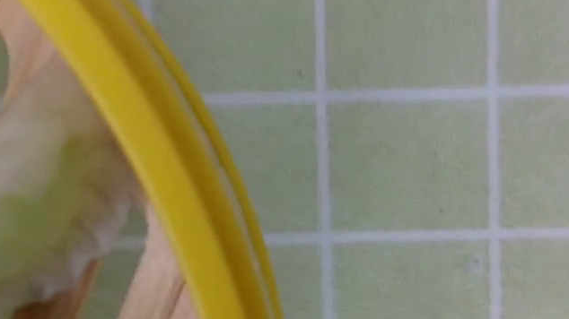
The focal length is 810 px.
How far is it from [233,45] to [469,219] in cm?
8.0

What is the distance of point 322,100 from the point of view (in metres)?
0.222

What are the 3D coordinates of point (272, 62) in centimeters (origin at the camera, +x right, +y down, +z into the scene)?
(-0.3, -2.6, 22.0)

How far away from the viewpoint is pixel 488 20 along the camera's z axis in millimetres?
224

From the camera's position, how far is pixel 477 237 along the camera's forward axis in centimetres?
22.7

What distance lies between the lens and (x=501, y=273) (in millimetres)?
227

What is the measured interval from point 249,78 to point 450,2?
0.057 metres

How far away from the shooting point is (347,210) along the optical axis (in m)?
0.224

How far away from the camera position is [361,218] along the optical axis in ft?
0.735

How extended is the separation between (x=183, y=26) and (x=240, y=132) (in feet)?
0.105

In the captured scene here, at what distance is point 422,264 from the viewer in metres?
0.226

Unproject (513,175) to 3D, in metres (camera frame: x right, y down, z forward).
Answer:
(0.062, 0.005, 0.227)

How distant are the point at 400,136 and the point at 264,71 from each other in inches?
1.61

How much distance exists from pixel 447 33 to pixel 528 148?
0.038 metres

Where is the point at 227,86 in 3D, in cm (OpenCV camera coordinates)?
(-1.5, -2.0, 22.0)

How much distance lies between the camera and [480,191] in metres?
0.226

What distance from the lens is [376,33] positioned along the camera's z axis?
222 mm
